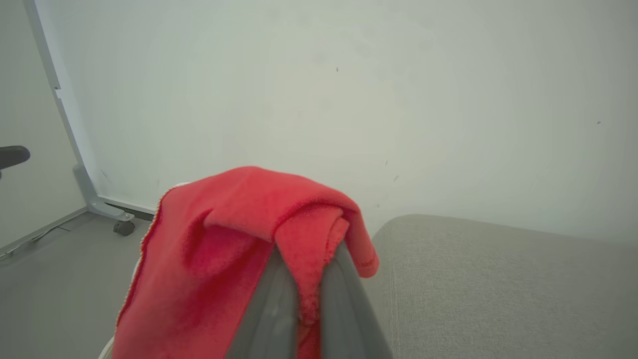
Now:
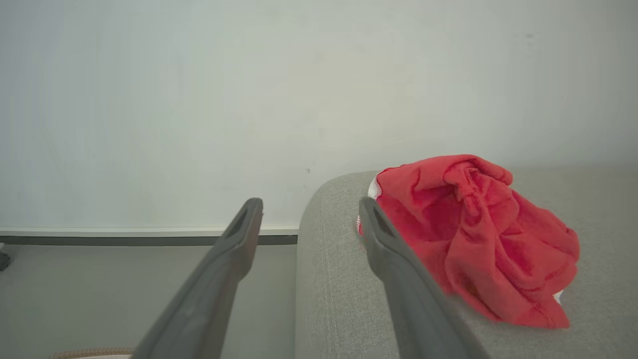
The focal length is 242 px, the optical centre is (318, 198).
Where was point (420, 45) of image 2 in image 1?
[491, 121]
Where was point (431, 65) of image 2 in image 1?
[499, 137]
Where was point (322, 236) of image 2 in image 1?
[391, 255]
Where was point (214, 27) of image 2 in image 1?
[332, 94]
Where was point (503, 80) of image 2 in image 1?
[567, 156]
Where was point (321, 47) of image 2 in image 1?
[408, 115]
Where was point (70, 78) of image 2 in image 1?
[225, 114]
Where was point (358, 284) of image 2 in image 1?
[418, 291]
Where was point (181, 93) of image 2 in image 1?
[297, 135]
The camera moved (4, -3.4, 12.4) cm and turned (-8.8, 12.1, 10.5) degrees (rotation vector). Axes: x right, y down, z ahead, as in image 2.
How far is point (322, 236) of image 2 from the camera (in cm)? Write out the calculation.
Match in image 1: (391, 255)
Lens distortion: small
With the camera's turn undone = (391, 255) rotated by (8.8, -12.1, -10.5) degrees = (342, 207)
Shift in y = 207 − 236 = -29 px
Pixels from centre = 207 − 198 = 9 px
Depth = (focal length × move down − pixels from centre × move ahead) / shift = (242 × (-3.4) − 9 × 12.4) / (-29) = (-822.8 − 111.6) / (-29) = -934.4 / (-29) = 32.2 cm
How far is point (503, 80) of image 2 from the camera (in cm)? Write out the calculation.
Match in image 1: (567, 156)
Lens distortion: too large to triangulate
Depth by eye ≈ 45.4 cm
